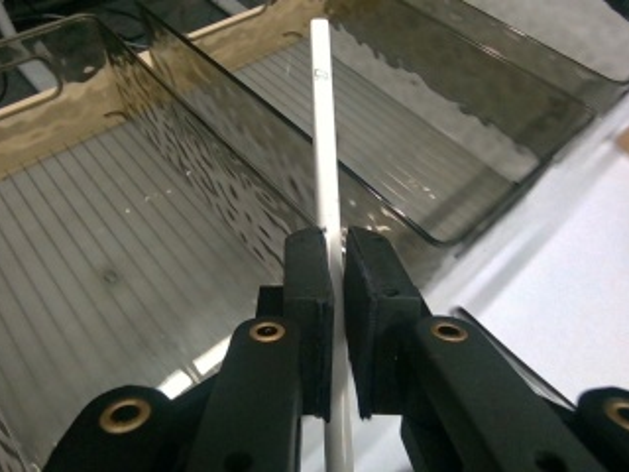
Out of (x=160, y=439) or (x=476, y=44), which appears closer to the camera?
(x=160, y=439)

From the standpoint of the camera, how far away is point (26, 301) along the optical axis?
0.23 meters

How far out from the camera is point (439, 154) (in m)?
0.33

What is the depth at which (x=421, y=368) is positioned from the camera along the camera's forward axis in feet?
0.22

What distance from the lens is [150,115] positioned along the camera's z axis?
0.27 m

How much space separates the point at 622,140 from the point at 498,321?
0.703ft

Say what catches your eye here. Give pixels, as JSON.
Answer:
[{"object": "thin white stick", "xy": [325, 156]}]

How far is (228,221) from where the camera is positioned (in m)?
0.26

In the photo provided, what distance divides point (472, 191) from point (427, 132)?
6.2 centimetres

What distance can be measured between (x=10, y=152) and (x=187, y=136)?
5.37 inches

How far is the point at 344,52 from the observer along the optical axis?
37.5 centimetres

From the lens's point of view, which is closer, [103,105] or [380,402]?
[380,402]

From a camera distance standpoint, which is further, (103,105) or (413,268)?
(103,105)

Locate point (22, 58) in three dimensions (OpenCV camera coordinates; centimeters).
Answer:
(-17.6, -10.7, 24.7)

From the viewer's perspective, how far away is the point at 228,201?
245 mm

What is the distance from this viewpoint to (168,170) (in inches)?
11.39

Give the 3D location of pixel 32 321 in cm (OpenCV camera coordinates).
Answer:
(-15.2, 4.6, 22.1)

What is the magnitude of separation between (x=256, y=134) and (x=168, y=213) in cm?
7.7
